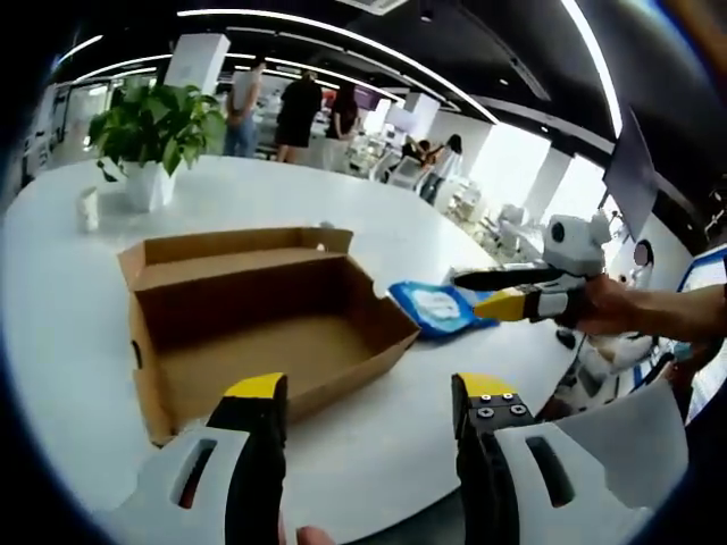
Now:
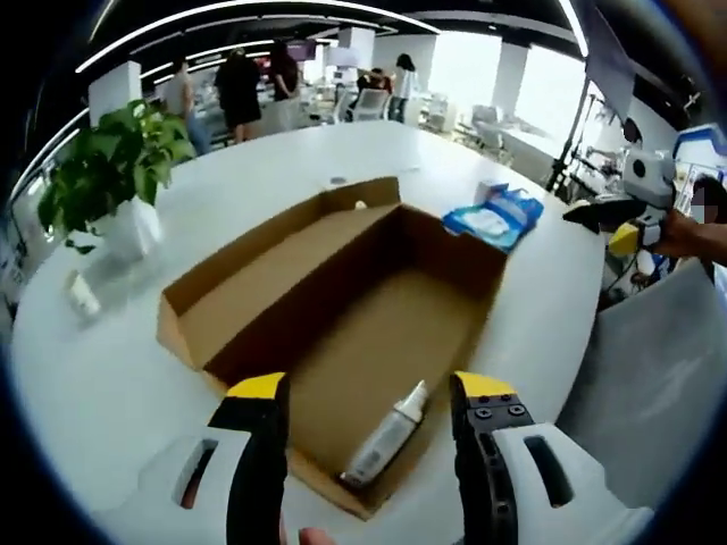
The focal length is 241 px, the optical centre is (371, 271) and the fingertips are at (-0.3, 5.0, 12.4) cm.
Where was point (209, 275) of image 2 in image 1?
[184, 247]
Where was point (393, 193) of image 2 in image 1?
[345, 244]
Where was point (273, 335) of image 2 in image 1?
[196, 304]
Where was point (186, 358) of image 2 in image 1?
[130, 283]
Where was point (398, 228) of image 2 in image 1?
[337, 276]
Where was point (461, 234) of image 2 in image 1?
[384, 298]
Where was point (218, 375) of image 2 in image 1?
[142, 304]
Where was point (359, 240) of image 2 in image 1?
[297, 267]
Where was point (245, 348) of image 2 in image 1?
[172, 300]
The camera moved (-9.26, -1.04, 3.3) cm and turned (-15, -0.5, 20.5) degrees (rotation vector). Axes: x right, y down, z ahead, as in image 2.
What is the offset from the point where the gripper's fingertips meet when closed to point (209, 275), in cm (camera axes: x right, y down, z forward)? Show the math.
Match in image 1: (184, 247)
Lens distortion: too large to triangulate
Depth by eye ≈ 25.8 cm
Right of the camera ≈ -20.8 cm
Down from the camera ≈ 0.5 cm
Offset = (right, down, depth) - fingertips = (-20.8, 0.5, 25.8) - (-0.3, 5.0, 12.4) = (-20.5, -4.5, 13.4) cm
Would closing now pinch that exact spot? no
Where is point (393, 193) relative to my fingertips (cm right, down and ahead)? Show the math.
Match in image 1: (345, 244)
Lens distortion: small
Corrected for the turn = (345, 244) rotated by (15, 0.5, -20.5) degrees = (326, 190)
Parallax in x = 326 - 393 = -67 px
Pixels from centre = 326 - 371 = -45 px
Depth = (focal length · move right - pixels from centre · move ahead) / parallax = (241 · (-9.26) - (-45) · 3.3) / (-67) = (-2231.66 - (-148.5)) / (-67) = -2083.16 / (-67) = 31.1 cm
Right of the camera ≈ 2.9 cm
Down from the camera ≈ -10.4 cm
Offset = (right, down, depth) - fingertips = (2.9, -10.4, 31.1) - (-0.3, 5.0, 12.4) = (3.2, -15.4, 18.7) cm
Would closing now pinch that exact spot? no
